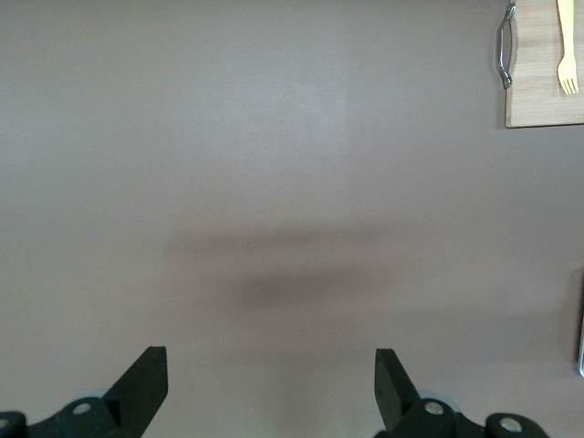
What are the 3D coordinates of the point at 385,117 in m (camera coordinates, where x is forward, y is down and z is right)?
(0.559, -0.167, 0.144)

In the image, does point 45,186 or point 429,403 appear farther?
point 45,186

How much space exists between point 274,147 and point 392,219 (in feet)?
0.747

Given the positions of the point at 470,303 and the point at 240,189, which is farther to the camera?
the point at 470,303

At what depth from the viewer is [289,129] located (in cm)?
56.0

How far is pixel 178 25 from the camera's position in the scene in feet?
1.747

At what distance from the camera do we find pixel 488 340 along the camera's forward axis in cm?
62.4

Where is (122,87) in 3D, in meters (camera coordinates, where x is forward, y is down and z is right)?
(0.547, -0.212, -0.268)

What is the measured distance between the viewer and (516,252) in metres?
0.598

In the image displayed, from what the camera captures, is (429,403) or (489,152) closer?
(429,403)

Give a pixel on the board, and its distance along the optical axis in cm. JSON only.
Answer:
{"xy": [538, 96], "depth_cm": 54.8}

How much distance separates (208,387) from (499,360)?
20.74 inches

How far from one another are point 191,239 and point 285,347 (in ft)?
0.818

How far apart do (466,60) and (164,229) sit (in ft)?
1.810

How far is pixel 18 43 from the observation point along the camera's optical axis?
1.754 feet

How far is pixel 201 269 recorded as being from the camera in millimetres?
598

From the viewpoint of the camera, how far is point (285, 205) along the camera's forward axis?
0.581 meters

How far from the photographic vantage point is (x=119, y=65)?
1.776 feet
